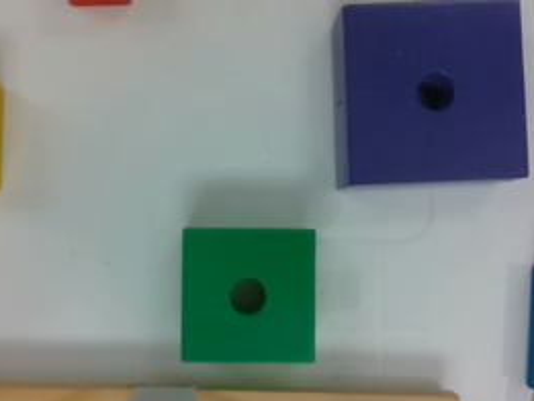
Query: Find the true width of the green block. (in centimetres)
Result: 6 centimeters
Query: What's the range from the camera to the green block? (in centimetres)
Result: 27 centimeters
